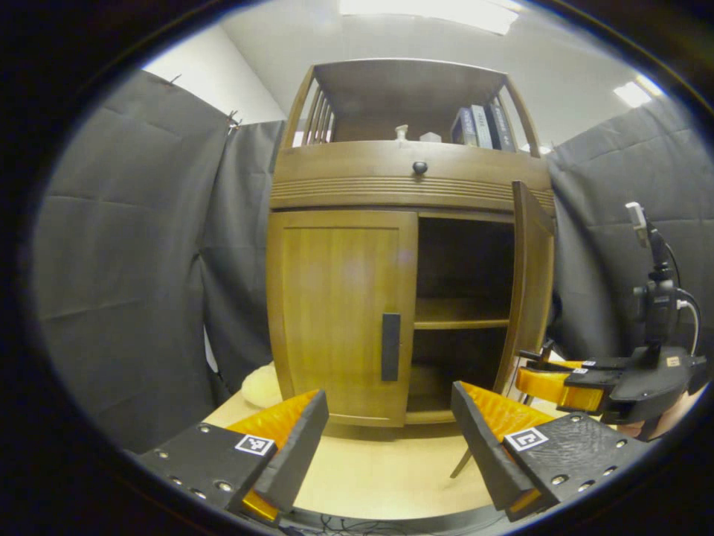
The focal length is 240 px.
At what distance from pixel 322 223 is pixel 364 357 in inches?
12.33

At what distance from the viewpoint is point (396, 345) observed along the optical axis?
1.324 feet

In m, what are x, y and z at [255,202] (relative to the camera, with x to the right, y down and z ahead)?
(-0.496, -0.354, 1.038)

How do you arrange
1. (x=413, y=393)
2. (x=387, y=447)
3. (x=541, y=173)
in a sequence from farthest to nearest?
1. (x=413, y=393)
2. (x=387, y=447)
3. (x=541, y=173)

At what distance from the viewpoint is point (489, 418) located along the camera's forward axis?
0.084 meters

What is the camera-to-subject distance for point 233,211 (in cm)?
101.7

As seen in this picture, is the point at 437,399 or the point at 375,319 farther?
the point at 437,399

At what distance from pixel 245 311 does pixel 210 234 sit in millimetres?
446

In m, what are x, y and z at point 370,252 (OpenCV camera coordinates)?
(0.025, -0.032, 0.439)

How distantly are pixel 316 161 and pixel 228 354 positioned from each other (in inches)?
42.35

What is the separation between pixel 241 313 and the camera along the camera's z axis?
3.278ft

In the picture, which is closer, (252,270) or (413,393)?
(413,393)

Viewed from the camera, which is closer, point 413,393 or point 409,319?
point 409,319

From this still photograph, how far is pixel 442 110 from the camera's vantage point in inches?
27.29

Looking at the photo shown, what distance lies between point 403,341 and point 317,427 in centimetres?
34.0

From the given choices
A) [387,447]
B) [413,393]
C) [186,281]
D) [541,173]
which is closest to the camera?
[541,173]

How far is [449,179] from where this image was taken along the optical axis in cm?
40.5

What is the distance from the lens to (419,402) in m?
0.543

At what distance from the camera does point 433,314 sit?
514mm

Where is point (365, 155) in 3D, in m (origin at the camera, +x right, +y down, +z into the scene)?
(0.012, -0.258, 0.434)

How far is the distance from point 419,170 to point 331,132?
610mm

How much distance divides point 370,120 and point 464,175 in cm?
66.2

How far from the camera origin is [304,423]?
3.88 inches
